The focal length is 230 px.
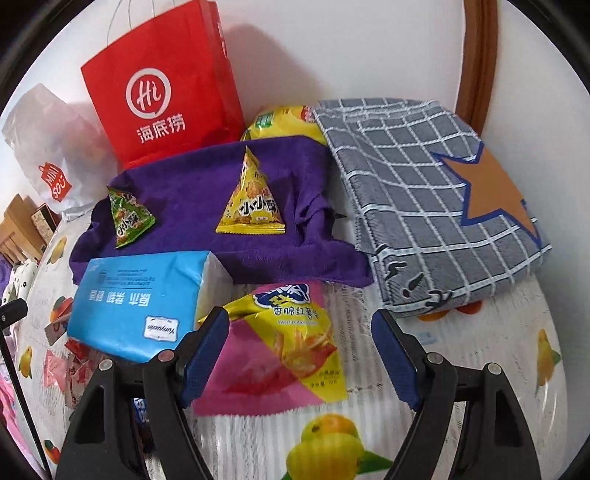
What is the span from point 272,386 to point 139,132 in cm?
38.8

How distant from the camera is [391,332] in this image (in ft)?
0.288

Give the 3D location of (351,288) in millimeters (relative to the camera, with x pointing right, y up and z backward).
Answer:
(44, -32, -189)

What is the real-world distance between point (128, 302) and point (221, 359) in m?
0.084

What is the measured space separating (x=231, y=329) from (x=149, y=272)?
8.0 centimetres

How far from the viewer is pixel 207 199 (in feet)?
0.889

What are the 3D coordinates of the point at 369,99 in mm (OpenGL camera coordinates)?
(115, 249, -301)

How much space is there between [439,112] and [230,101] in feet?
1.073

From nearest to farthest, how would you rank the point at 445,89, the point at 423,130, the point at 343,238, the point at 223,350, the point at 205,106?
1. the point at 223,350
2. the point at 343,238
3. the point at 205,106
4. the point at 423,130
5. the point at 445,89

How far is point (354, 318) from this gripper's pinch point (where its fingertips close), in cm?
6.3

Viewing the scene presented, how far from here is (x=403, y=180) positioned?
0.744 ft

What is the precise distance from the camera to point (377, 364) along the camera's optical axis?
0.148m

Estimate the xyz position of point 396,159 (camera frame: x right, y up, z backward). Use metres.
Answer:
(0.122, 0.116, -0.253)

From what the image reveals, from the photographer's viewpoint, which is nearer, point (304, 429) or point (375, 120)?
point (304, 429)

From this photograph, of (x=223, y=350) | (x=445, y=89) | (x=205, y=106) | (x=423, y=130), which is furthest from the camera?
(x=445, y=89)

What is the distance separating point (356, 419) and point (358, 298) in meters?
0.099

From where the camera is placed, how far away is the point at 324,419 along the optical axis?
12.7 cm

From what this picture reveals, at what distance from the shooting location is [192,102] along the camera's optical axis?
23.8cm

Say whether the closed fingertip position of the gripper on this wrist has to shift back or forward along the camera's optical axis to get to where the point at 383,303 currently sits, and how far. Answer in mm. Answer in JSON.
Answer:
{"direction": "forward", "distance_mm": 40}

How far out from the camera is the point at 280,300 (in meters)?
0.126

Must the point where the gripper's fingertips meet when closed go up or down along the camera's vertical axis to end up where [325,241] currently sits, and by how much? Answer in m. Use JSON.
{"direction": "up", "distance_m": 0.044}

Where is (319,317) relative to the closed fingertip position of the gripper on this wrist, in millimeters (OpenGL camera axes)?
(10, -2, 2)

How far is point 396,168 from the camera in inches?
9.50

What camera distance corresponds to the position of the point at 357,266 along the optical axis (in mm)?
187

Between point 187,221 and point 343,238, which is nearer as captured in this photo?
point 343,238

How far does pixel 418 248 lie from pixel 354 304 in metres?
0.069

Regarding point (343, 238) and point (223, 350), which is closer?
point (223, 350)
